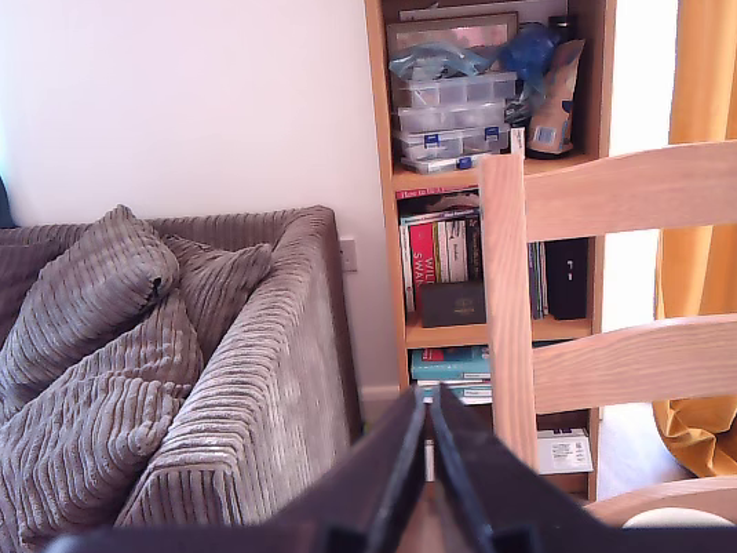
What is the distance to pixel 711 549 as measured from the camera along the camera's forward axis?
53 mm

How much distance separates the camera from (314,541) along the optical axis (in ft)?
0.191

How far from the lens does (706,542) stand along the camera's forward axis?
0.054 metres

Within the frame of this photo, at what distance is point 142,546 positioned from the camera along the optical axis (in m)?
0.059

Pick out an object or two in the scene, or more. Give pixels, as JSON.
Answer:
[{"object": "grey corduroy sofa", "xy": [164, 370]}]

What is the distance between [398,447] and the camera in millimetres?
102

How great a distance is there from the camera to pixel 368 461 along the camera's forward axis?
0.097 m

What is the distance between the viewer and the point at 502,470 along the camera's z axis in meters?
0.092
